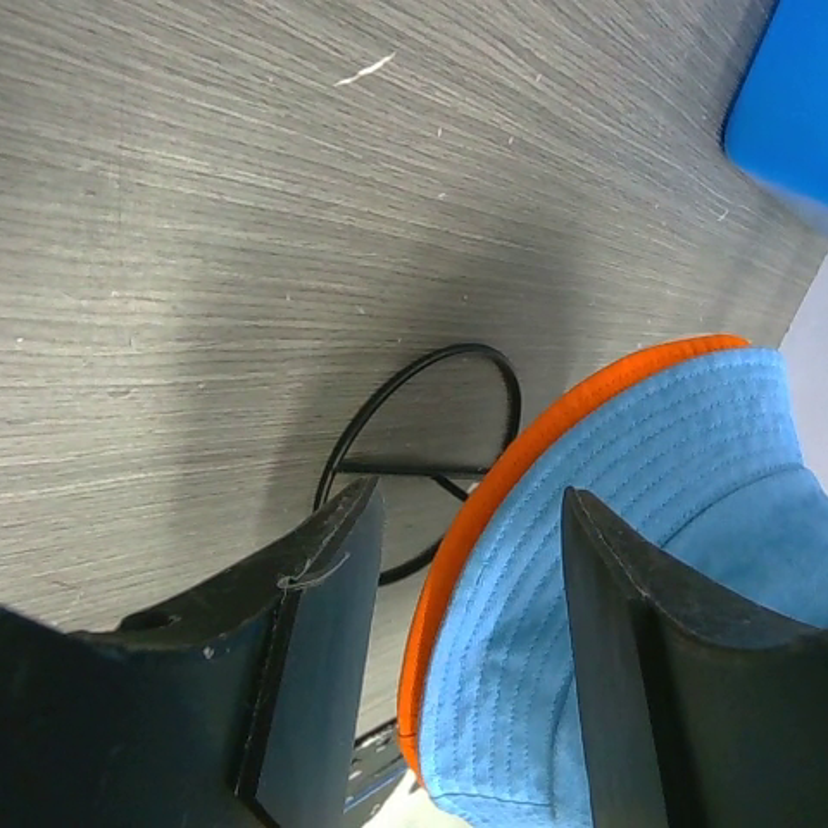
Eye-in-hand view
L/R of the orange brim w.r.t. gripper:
right
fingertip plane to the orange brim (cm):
10
